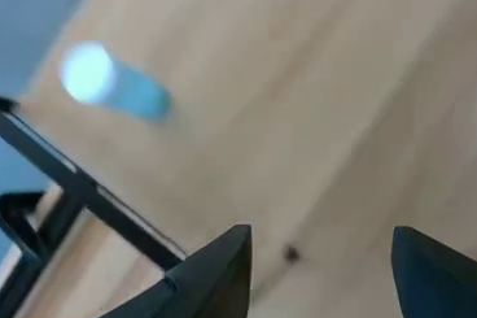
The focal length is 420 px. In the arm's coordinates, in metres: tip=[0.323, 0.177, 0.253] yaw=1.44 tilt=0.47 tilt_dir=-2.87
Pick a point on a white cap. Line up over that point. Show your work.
White cap: at (88, 65)
Where the gripper would land: (365, 219)
Error right in the picture ≈ -0.115 m
Error up in the picture ≈ 0.076 m
Picture right, in the arm's axes = (cos(yaw), sin(yaw)) = (cos(1.44), sin(1.44)) = (0.130, 0.991)
Picture up, in the arm's axes = (-sin(yaw), cos(yaw)) = (-0.991, 0.130)
Move = error right * picture right + error up * picture up = -0.115 * (0.130, 0.991) + 0.076 * (-0.991, 0.130) = (-0.090, -0.104) m
Goal = tip + move = (0.323, 0.177) + (-0.090, -0.104) = (0.233, 0.073) m
Distance to move = sqrt((-0.090)^2 + (-0.104)^2) = 0.138 m
Already lined up (within 0.02 m)? 0.138 >= 0.02, so no
